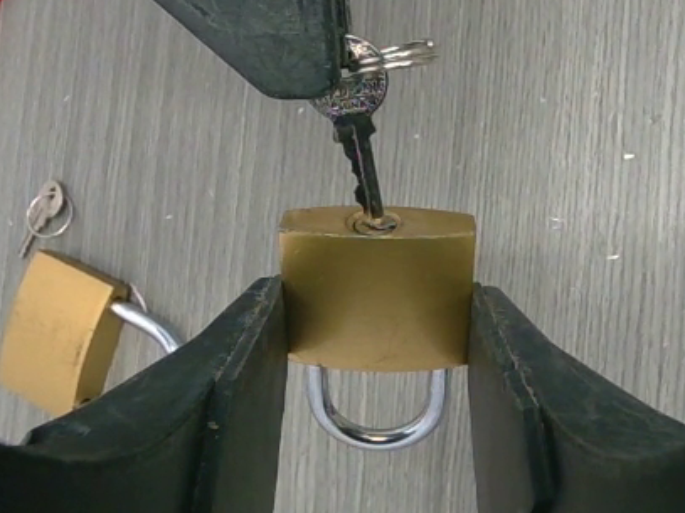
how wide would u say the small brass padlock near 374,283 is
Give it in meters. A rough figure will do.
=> 0.04
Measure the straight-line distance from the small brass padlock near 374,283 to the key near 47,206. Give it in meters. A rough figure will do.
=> 0.27
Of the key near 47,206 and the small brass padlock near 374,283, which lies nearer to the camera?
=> small brass padlock
